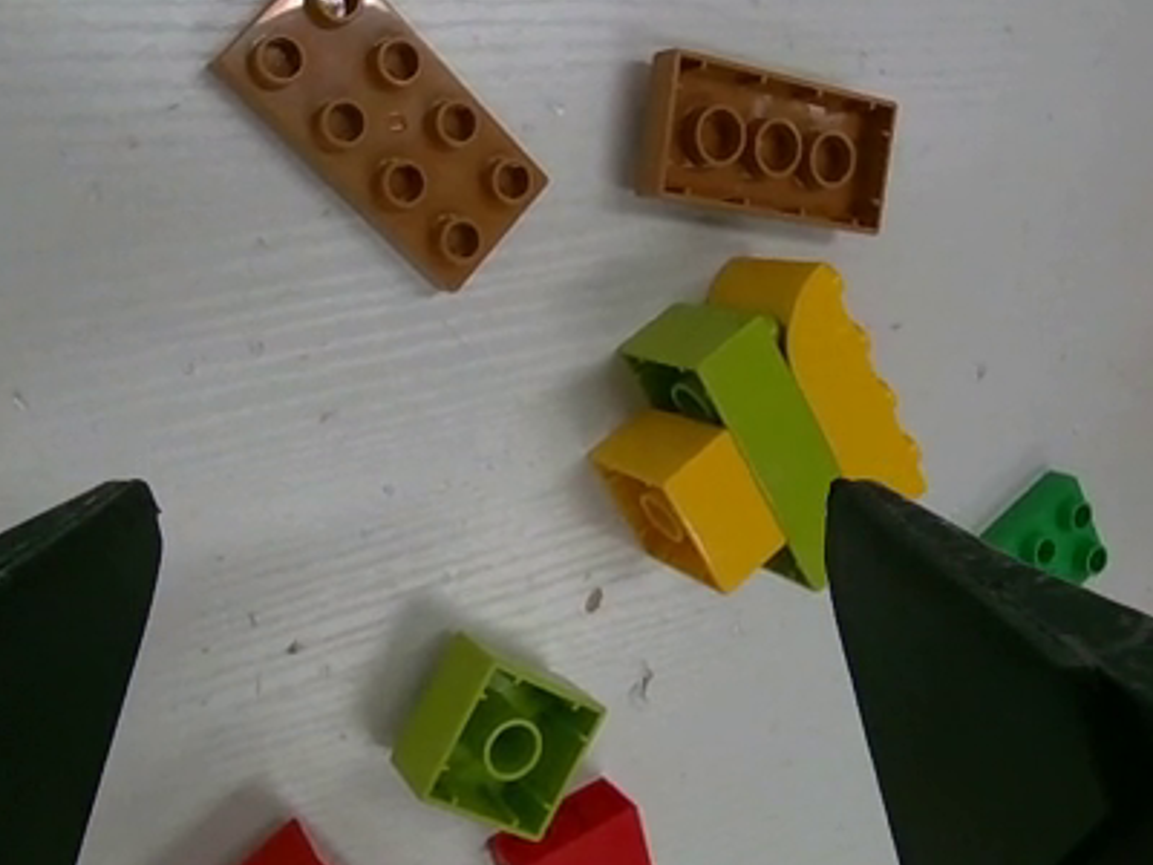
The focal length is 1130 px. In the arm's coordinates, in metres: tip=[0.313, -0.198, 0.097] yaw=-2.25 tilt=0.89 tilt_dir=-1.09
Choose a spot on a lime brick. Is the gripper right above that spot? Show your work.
Lime brick: pixel (500, 733)
Going straight down, the gripper lands at: (311, 426)
Offset right in the image ≈ 0.032 m
Offset up in the image ≈ -0.062 m
Image right, in the arm's axes = (cos(yaw), sin(yaw)) = (cos(-2.25), sin(-2.25)) = (-0.628, -0.778)
Image up, in the arm's axes = (-sin(yaw), cos(yaw)) = (0.778, -0.628)
Move = offset right × image right + offset up × image up = 0.032 × (-0.628, -0.778) + (-0.062) × (0.778, -0.628) = (-0.068, 0.014) m
Target = tip + move = (0.313, -0.198) + (-0.068, 0.014) = (0.245, -0.184) m
Distance to move = √((-0.068)² + 0.014²) = 0.069 m
Lined up (within 0.02 m)? 0.069 ≥ 0.02, so no
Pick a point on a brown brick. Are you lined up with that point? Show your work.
Brown brick: pixel (765, 139)
Going straight down, the gripper lands at: (311, 426)
Offset right in the image ≈ 0.105 m
Offset up in the image ≈ 0.060 m
Image right, in the arm's axes = (cos(yaw), sin(yaw)) = (cos(-2.25), sin(-2.25)) = (-0.628, -0.778)
Image up, in the arm's axes = (-sin(yaw), cos(yaw)) = (0.778, -0.628)
Move = offset right × image right + offset up × image up = 0.105 × (-0.628, -0.778) + 0.060 × (0.778, -0.628) = (-0.019, -0.119) m
Target = tip + move = (0.313, -0.198) + (-0.019, -0.119) = (0.294, -0.317) m
Distance to move = √((-0.019)² + (-0.119)²) = 0.121 m
Lined up (within 0.02 m)? 0.121 ≥ 0.02, so no
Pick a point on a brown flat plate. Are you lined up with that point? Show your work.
Brown flat plate: pixel (381, 116)
Going straight down, the gripper lands at: (311, 426)
Offset right in the image ≈ 0.012 m
Offset up in the image ≈ 0.060 m
Image right, in the arm's axes = (cos(yaw), sin(yaw)) = (cos(-2.25), sin(-2.25)) = (-0.628, -0.778)
Image up, in the arm's axes = (-sin(yaw), cos(yaw)) = (0.778, -0.628)
Move = offset right × image right + offset up × image up = 0.012 × (-0.628, -0.778) + 0.060 × (0.778, -0.628) = (0.039, -0.047) m
Target = tip + move = (0.313, -0.198) + (0.039, -0.047) = (0.352, -0.245) m
Distance to move = √(0.039² + (-0.047)²) = 0.061 m
Lined up (within 0.02 m)? 0.061 ≥ 0.02, so no
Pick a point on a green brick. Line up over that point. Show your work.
Green brick: pixel (1047, 529)
Going straight down, the gripper lands at: (311, 426)
Offset right in the image ≈ 0.207 m
Offset up in the image ≈ -0.042 m
Image right, in the arm's axes = (cos(yaw), sin(yaw)) = (cos(-2.25), sin(-2.25)) = (-0.628, -0.778)
Image up, in the arm's axes = (-sin(yaw), cos(yaw)) = (0.778, -0.628)
Move = offset right × image right + offset up × image up = 0.207 × (-0.628, -0.778) + (-0.042) × (0.778, -0.628) = (-0.163, -0.135) m
Target = tip + move = (0.313, -0.198) + (-0.163, -0.135) = (0.150, -0.333) m
Distance to move = √((-0.163)² + (-0.135)²) = 0.212 m
Lined up already (within 0.02 m)? 0.212 ≥ 0.02, so no
